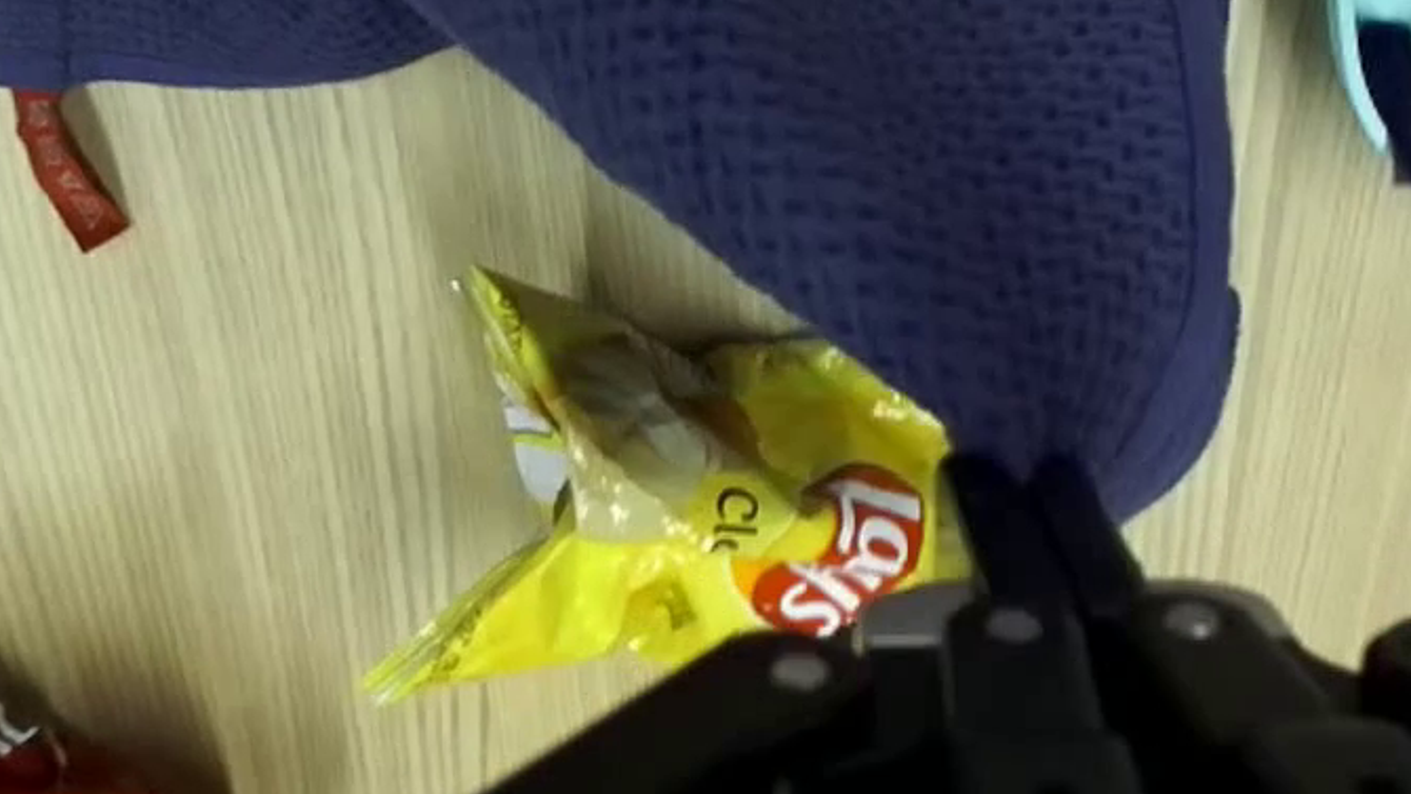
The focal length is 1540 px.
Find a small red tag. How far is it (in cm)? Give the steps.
Position in the image: (72, 184)
Opposite edges: (20, 91), (105, 241)
Apparent span = sqrt((105 - 20)**2 + (241 - 91)**2) = 172 px
Real span ~ 3.9 cm
Distance from the camera = focal length * real span / apparent span = 1540 * 3.9 / 172 = 34.9 cm
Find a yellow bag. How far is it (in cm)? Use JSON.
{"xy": [727, 468], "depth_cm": 35.1}
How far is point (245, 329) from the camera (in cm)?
39.8
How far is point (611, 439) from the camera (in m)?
0.34
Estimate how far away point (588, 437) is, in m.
0.34
